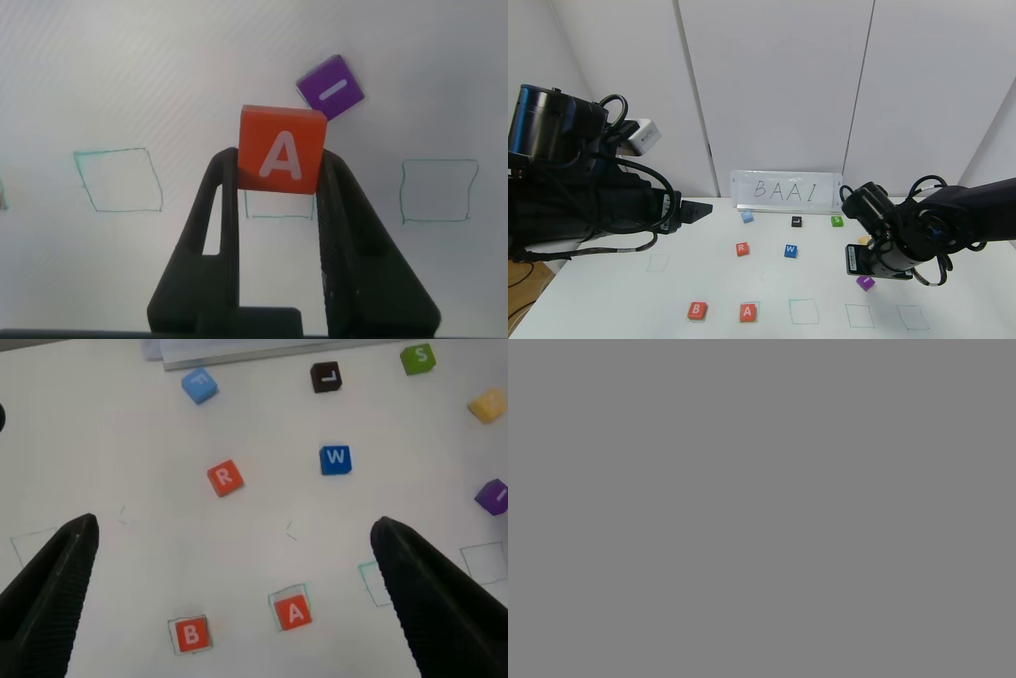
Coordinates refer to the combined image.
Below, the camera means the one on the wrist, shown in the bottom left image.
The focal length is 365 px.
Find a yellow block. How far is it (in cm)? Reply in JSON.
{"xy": [488, 404], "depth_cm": 42.8}
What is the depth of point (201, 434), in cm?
41.9
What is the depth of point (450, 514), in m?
0.418
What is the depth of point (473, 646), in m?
0.076
